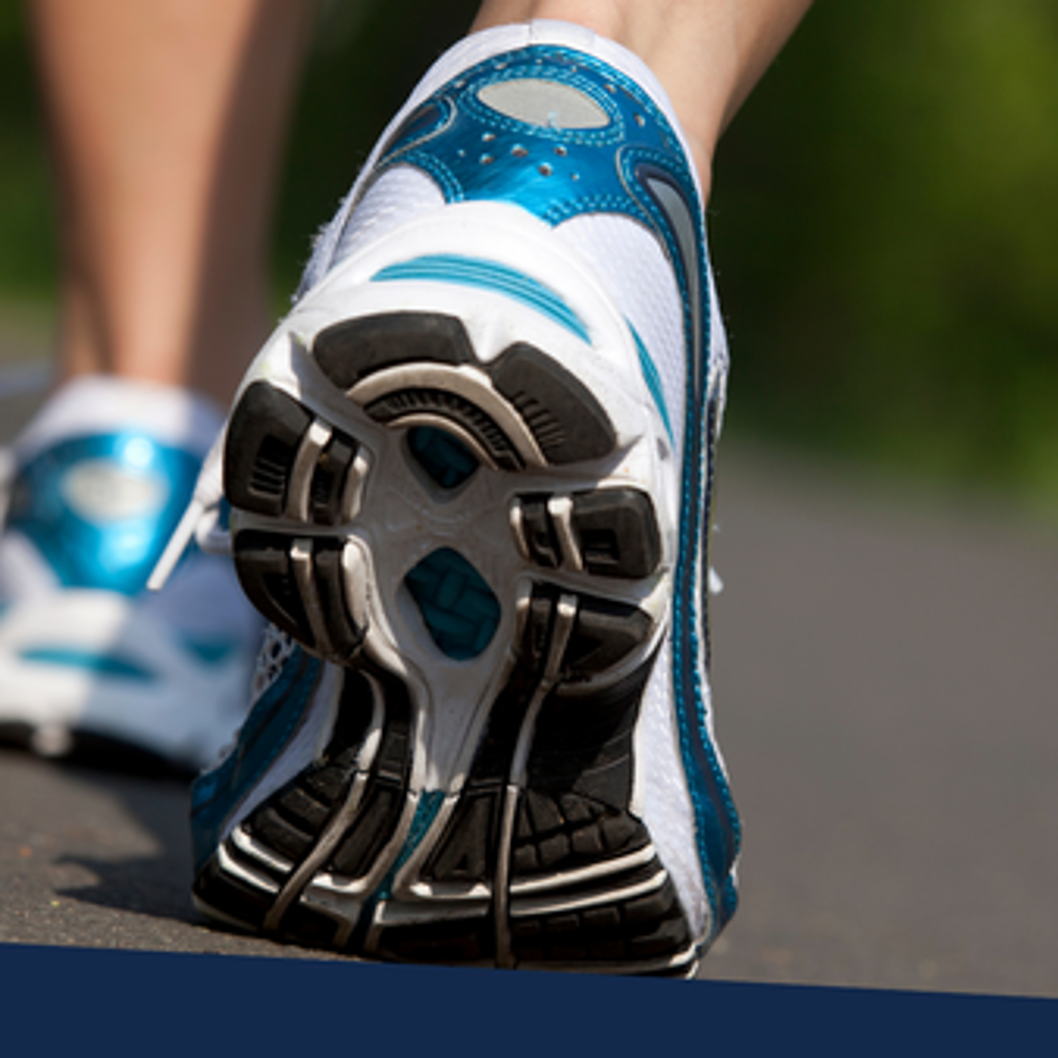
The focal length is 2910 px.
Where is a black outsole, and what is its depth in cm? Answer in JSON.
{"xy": [552, 696], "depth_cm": 58.0}
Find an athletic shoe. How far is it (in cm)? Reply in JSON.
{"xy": [483, 539], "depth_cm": 57.2}
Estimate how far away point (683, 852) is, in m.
0.60
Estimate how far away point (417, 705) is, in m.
0.59
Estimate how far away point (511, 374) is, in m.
0.54
